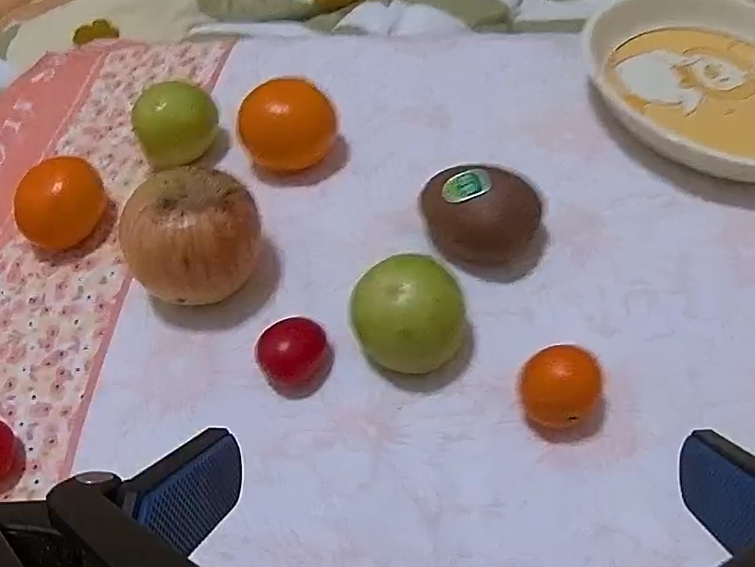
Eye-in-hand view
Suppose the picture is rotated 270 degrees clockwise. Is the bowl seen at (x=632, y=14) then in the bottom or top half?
Top

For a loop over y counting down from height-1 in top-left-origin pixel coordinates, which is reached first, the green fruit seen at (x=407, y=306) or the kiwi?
The green fruit

